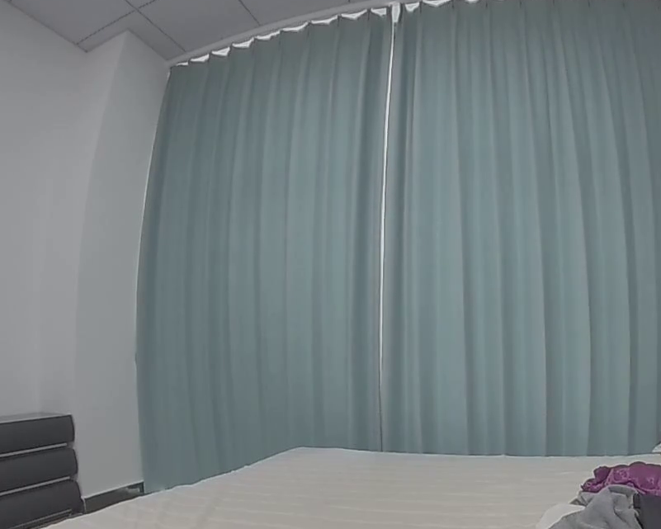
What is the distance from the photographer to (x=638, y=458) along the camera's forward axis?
1.166 metres

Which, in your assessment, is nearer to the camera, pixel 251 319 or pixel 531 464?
pixel 531 464

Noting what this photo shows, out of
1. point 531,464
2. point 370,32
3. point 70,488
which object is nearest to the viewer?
point 531,464

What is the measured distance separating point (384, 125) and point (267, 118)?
29.44 inches

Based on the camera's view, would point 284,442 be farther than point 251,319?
No

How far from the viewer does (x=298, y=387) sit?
2153 millimetres

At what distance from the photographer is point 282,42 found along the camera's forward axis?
2.807 meters

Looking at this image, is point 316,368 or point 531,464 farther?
point 316,368

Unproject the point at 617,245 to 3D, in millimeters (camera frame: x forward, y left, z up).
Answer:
(1697, -1276, 157)

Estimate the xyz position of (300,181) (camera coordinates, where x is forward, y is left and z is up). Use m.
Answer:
(2.437, 0.166, 0.446)

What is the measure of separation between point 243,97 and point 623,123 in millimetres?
2172

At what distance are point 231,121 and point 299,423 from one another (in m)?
1.862

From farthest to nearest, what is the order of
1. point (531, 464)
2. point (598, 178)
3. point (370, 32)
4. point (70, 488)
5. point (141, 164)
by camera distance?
point (141, 164) → point (370, 32) → point (70, 488) → point (598, 178) → point (531, 464)

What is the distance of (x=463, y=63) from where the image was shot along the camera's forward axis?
7.347 ft

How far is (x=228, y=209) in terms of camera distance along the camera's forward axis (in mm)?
2610

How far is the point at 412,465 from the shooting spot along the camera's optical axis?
4.363 feet

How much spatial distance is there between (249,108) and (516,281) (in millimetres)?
1914

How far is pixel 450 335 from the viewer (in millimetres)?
1899

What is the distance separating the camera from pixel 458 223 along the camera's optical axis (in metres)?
2.017

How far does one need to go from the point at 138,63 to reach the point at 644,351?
3.481 meters

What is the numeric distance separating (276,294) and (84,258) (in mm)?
1166

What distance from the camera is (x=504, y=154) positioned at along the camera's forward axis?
2016 millimetres

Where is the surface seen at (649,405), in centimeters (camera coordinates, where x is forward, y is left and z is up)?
(147.5, -140.8, -56.6)
